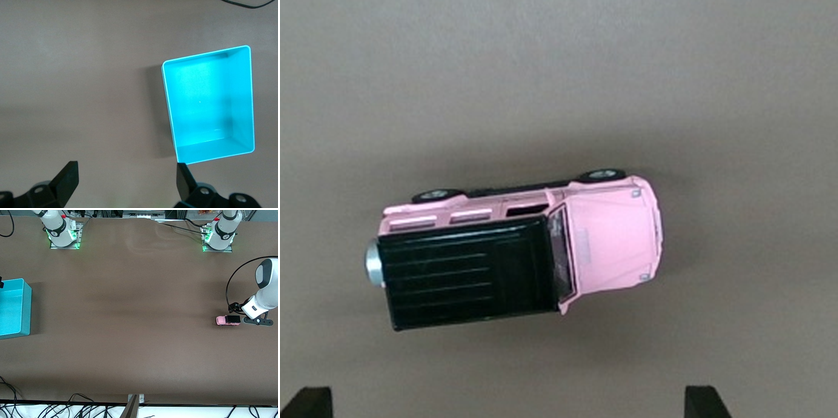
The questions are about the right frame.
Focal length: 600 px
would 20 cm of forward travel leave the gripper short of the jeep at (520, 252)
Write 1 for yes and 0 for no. 0
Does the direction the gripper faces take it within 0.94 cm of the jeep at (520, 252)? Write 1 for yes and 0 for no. 0
